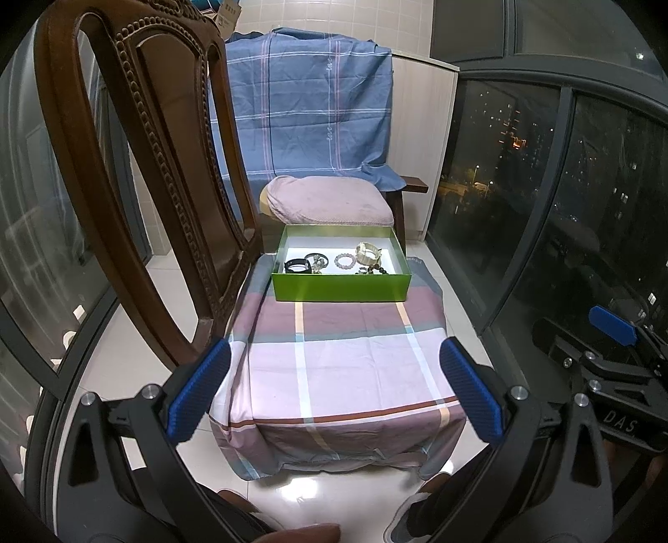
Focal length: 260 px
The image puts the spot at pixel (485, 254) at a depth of 101.7 centimetres.
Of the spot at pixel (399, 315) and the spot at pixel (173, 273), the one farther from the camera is the spot at pixel (173, 273).
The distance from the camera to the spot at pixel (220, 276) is 38.8 centimetres.
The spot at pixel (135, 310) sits 19.1 centimetres from the camera.
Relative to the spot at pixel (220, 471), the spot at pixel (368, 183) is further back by 44.0 centimetres.
